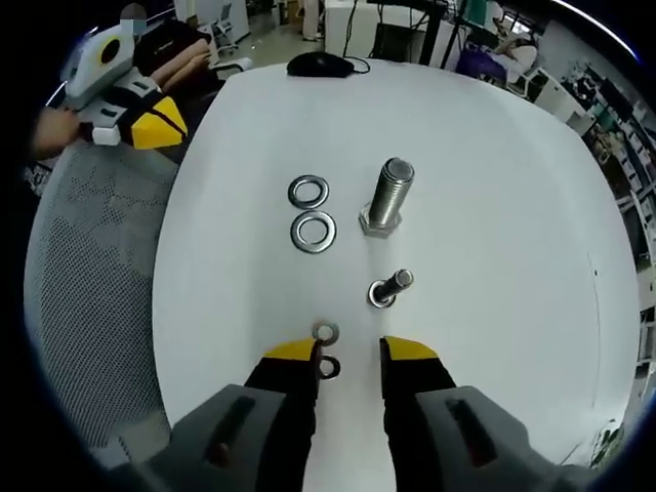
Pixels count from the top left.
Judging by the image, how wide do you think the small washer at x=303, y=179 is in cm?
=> Around 3.5 cm.
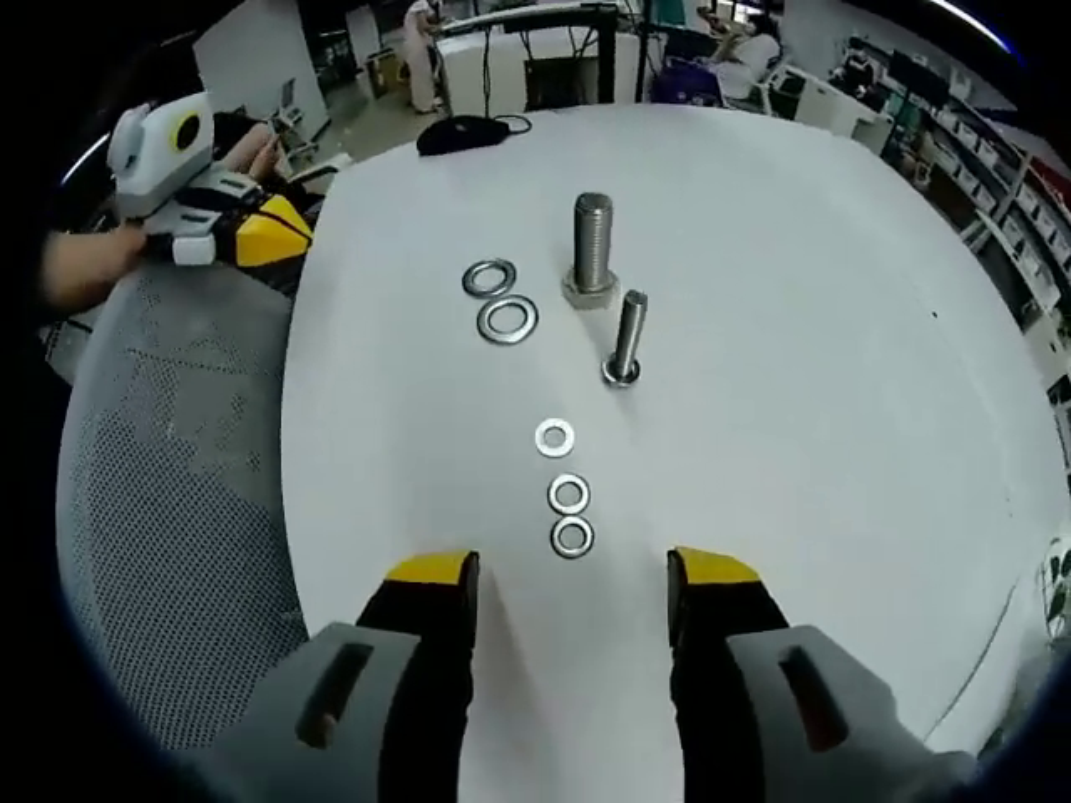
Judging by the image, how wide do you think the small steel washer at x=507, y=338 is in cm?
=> Around 3.6 cm.
